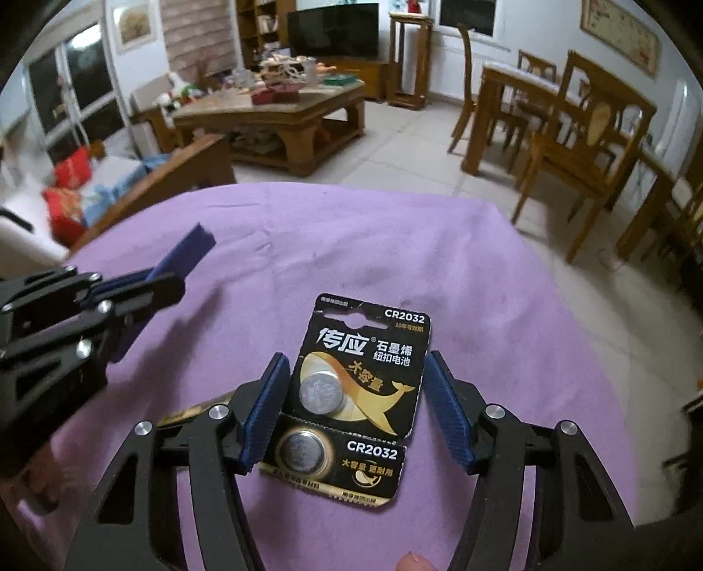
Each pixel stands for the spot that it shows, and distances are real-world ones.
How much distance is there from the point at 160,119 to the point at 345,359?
9.315 ft

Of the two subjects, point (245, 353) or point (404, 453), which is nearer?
point (404, 453)

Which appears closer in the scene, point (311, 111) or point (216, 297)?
point (216, 297)

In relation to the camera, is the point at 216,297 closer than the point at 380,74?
Yes

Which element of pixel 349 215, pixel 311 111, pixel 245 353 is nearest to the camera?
pixel 245 353

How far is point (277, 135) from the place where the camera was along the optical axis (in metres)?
1.451

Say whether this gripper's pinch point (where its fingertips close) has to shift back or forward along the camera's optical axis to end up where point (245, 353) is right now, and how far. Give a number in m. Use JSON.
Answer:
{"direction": "back", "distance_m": 0.024}

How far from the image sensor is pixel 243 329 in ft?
0.367

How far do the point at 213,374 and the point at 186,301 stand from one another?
4.5cm

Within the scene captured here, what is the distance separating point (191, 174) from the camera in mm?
664

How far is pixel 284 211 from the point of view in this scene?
15.5cm

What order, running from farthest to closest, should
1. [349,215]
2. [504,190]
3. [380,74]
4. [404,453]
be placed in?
1. [380,74]
2. [504,190]
3. [349,215]
4. [404,453]

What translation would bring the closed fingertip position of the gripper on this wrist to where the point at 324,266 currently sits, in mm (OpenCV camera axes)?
(-15, -50, 0)

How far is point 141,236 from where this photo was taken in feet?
0.496

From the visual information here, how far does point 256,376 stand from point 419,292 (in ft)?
0.255

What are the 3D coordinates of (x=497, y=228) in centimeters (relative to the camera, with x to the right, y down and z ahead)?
(9.0, -4.2, 15.1)

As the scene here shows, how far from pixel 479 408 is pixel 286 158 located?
1.697 meters

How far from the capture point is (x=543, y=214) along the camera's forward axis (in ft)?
4.487

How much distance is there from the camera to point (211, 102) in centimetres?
147.2

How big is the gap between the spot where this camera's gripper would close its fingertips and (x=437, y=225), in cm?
9.2

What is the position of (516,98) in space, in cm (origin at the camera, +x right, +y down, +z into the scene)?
(149.4, -181.1, 167.0)

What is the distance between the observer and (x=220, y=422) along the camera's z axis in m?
0.059

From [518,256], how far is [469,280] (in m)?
0.044

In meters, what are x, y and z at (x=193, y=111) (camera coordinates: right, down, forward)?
(-1.182, -1.356, 1.405)

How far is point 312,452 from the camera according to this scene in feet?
0.273

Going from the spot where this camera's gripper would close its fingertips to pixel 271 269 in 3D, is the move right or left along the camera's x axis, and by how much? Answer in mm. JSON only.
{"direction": "left", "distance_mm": 41}

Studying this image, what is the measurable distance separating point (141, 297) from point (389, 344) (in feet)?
0.363
